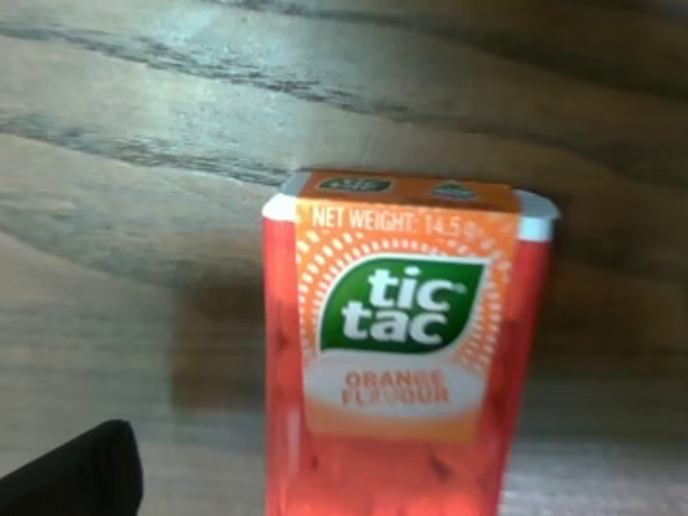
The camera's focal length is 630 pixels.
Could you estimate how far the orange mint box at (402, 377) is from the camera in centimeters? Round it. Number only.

9

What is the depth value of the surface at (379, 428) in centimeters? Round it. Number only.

9

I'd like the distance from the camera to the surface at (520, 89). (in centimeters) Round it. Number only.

9

